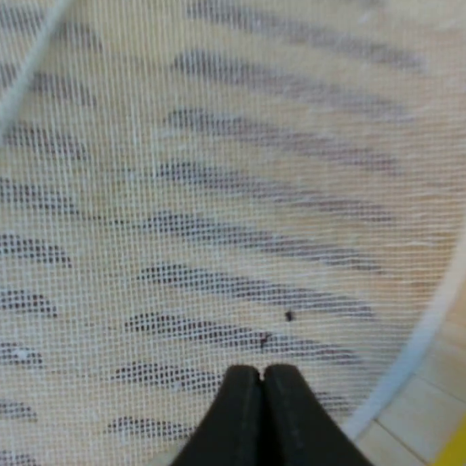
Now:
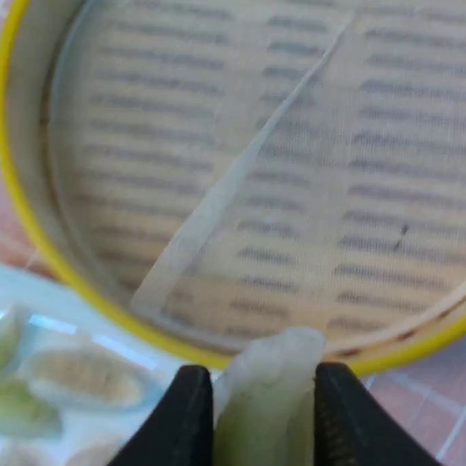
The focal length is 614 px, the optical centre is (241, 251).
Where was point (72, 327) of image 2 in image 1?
out of view
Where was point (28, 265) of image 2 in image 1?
out of view
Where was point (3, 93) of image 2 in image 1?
out of view
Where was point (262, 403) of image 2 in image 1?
moved
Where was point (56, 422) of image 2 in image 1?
out of view
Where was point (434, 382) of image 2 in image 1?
out of view
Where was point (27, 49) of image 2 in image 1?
out of view
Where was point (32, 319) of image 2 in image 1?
out of view
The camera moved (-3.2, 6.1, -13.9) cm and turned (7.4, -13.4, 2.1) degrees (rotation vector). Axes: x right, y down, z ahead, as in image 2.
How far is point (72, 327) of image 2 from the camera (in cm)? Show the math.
Same point in image 1: out of view, so can't triangulate
Estimated depth ≈ 30.9 cm
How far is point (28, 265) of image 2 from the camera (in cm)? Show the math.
Same point in image 1: out of view, so can't triangulate
Estimated depth ≈ 32.5 cm
